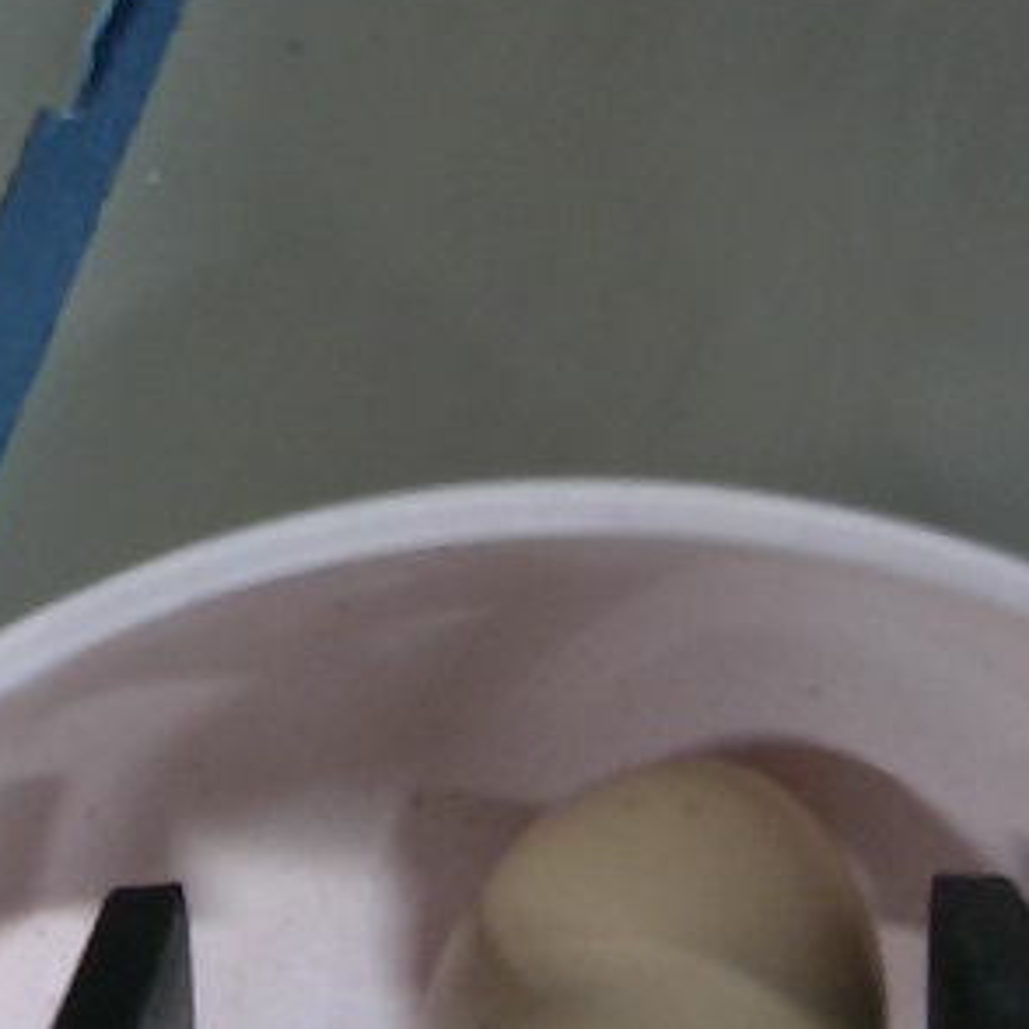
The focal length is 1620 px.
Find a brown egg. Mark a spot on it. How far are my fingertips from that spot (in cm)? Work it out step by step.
Where the fingertips would meet: at (551, 957), depth ≈ 16.0 cm
Brown egg: at (652, 1020), depth ≈ 15.2 cm
Forward = object depth − fingertip depth = 15.2 − 16.0 = -0.8 cm
Right of the fingertips ≈ 0.9 cm
Down from the fingertips ≈ 0.3 cm
Distance = √(forward² + right² + down²) = √((-0.8)² + 0.9² + 0.3²) = 1.2 cm
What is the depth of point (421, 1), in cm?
16.7
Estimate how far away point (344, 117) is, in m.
0.17
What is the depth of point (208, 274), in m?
0.17
